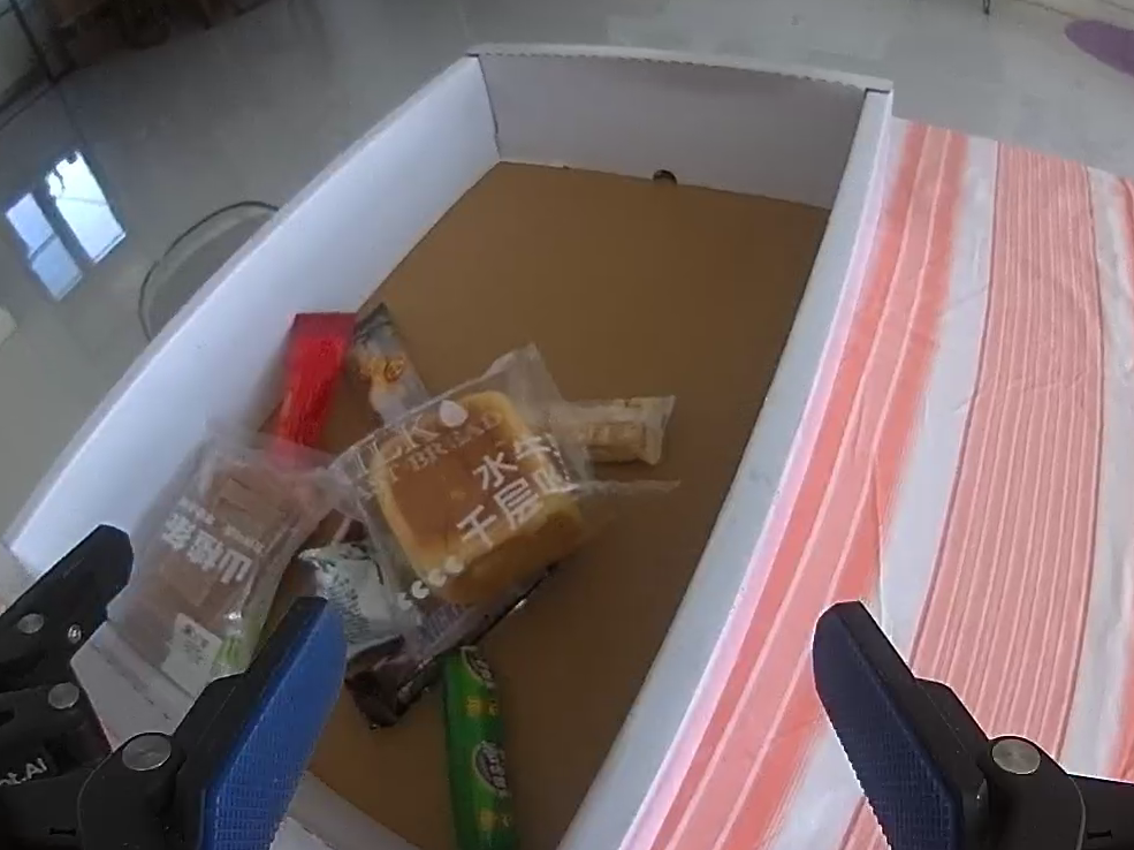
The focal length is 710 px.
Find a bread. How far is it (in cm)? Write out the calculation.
Location: (476, 499)
Edge pixels: (395, 540), (556, 449)
Apparent span = √((556 - 395)² + (540 - 449)²) = 185 px
Actual span ≈ 7.5 cm
Distance = focal length · actual span / apparent span = 710 · 7.5 / 185 = 28.8 cm
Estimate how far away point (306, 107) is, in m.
2.122
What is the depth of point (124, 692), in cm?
20.7
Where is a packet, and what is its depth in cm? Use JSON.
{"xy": [245, 505], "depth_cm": 33.8}
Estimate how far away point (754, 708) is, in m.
0.269
